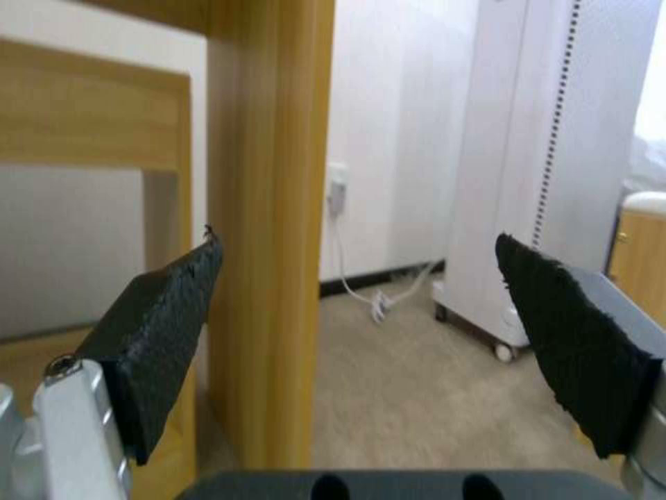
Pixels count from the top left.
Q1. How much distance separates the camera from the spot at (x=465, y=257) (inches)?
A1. 41.5

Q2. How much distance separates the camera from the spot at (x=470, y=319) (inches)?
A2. 41.1

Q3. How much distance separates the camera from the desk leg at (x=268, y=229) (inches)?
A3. 17.1

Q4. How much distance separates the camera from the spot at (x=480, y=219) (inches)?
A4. 39.5

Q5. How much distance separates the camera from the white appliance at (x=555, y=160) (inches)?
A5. 33.8

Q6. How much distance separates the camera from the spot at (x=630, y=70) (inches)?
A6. 38.0

